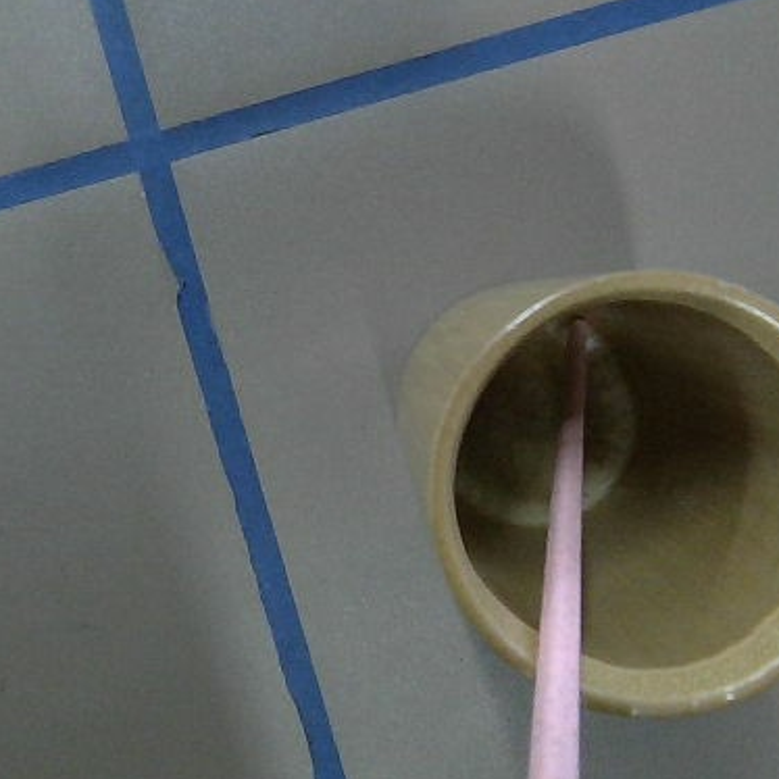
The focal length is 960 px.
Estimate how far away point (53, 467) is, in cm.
30.3
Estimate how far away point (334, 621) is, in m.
0.306
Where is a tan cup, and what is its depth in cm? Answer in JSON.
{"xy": [730, 446], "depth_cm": 22.8}
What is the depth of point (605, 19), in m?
0.297
